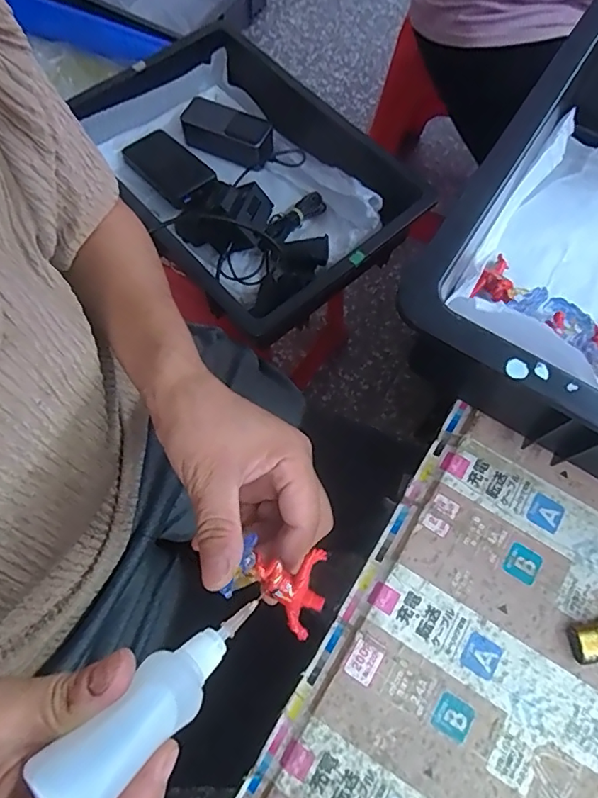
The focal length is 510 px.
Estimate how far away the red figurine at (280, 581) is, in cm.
26.4
